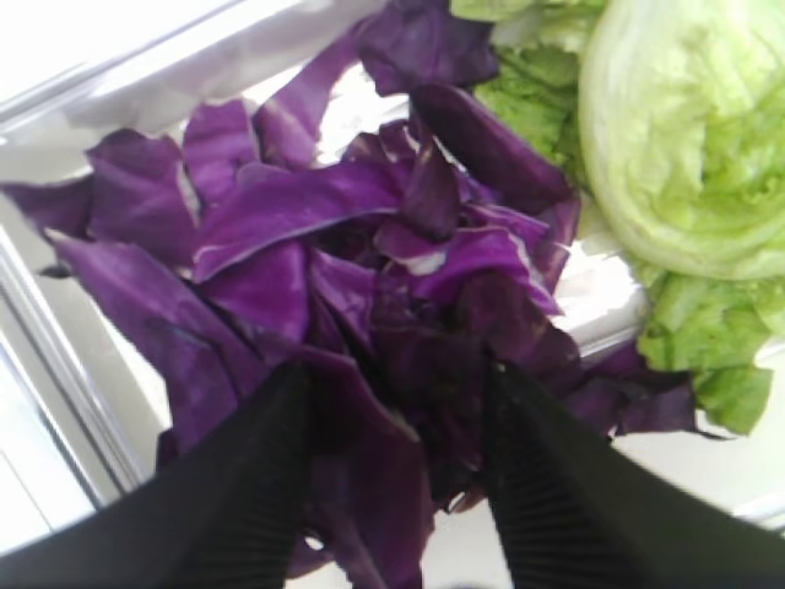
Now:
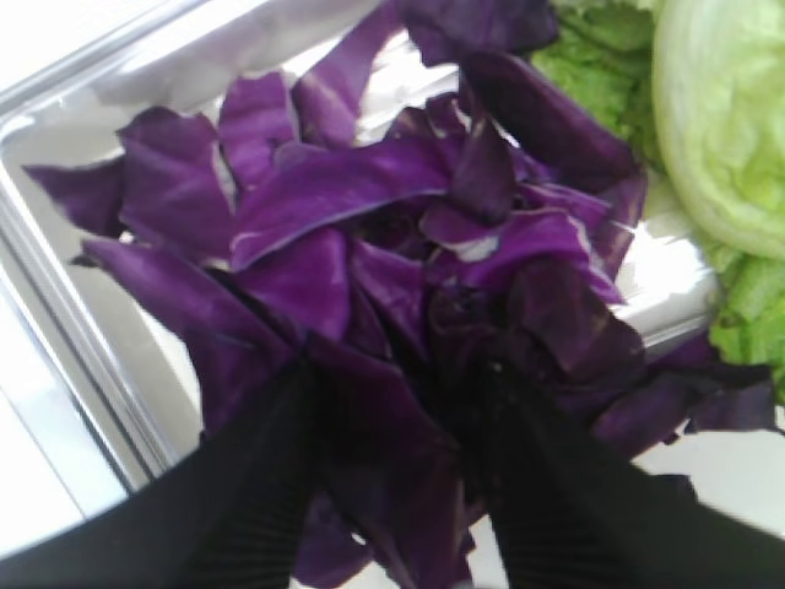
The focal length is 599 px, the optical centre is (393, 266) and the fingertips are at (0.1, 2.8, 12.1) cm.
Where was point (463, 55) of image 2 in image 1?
[412, 87]
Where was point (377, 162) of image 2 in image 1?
[333, 182]
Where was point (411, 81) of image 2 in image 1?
[365, 110]
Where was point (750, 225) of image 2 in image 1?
[668, 244]
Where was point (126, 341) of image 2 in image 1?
[91, 349]
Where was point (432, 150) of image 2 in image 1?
[384, 172]
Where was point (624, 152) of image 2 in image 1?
[559, 178]
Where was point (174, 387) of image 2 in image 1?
[135, 391]
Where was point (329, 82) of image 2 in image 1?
[289, 109]
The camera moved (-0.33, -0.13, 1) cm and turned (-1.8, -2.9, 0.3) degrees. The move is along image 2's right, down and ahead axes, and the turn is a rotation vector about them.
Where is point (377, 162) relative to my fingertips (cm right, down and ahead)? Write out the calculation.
Match in image 1: (333, 182)
Lens distortion: small
Corrected for the turn = (333, 182) rotated by (1.8, 2.9, -0.3) degrees = (363, 163)
Parallax in x = 363 - 377 = -14 px
Pixels from centre = 363 - 393 = -30 px
Depth = (focal length * move right - pixels from centre * move ahead) / parallax = (599 * (-0.33) - (-30) * 1) / (-14) = (-197.67 - (-30)) / (-14) = -167.67 / (-14) = 12.0 cm
Right of the camera = (x - centre x) * depth / focal length = (377 - 393) * 12.0 / 599 = -0.3 cm
Down from the camera = (y - centre y) * depth / focal length = (162 - 266) * 12.0 / 599 = -2.1 cm
From the fingertips = (right, down, depth) - fingertips = (-0.3, -2.1, 12.0) - (0.1, 2.8, 12.1) = (-0.4, -4.9, -0.1) cm
Between the fingers? no
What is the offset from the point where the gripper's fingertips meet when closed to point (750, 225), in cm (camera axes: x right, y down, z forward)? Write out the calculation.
Match in image 1: (668, 244)
Lens distortion: small
Corrected for the turn = (668, 244) rotated by (1.8, 2.9, -0.3) degrees = (706, 223)
Parallax in x = 706 - 750 = -44 px
Pixels from centre = 706 - 393 = 313 px
Depth = (focal length * move right - pixels from centre * move ahead) / parallax = (599 * (-0.33) - 313 * 1) / (-44) = (-197.67 - 313) / (-44) = -510.67 / (-44) = 11.6 cm
Right of the camera = (x - centre x) * depth / focal length = (750 - 393) * 11.6 / 599 = 6.9 cm
Down from the camera = (y - centre y) * depth / focal length = (225 - 266) * 11.6 / 599 = -0.8 cm
From the fingertips = (right, down, depth) - fingertips = (6.9, -0.8, 11.6) - (0.1, 2.8, 12.1) = (6.8, -3.6, -0.5) cm
Between the fingers? no
